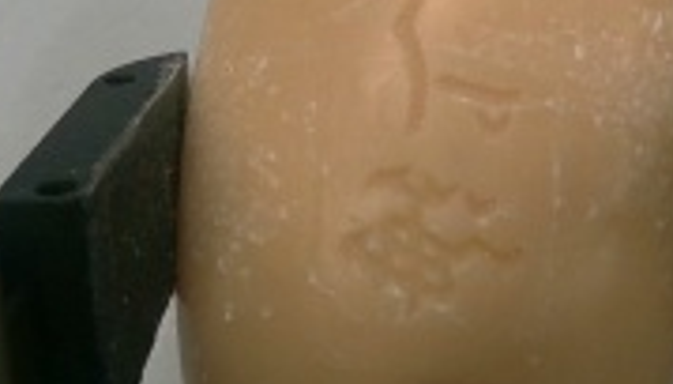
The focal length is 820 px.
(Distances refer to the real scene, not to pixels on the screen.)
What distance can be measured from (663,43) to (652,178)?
15 mm

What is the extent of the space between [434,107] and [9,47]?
107 mm

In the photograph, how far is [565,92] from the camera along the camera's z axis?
80 millimetres

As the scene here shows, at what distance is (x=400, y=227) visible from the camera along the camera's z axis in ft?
0.260

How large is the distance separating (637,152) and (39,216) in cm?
5.8

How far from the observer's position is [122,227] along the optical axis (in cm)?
8.2

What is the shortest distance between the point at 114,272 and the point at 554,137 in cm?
4.5

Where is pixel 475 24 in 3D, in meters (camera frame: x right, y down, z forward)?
(0.014, -0.017, 0.079)

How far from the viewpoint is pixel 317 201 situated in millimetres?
82

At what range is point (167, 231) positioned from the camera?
0.315ft

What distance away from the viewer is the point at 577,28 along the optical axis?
81mm

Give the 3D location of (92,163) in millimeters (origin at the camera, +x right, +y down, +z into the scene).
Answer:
(-23, -3, 79)

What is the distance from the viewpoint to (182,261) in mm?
96

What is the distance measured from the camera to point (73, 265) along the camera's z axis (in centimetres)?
7.6

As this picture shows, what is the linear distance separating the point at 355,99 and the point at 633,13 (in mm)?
31

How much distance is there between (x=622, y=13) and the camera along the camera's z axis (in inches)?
3.25

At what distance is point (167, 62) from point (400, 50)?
0.117 feet

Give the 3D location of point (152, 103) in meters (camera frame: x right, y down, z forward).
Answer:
(-0.020, -0.010, 0.092)
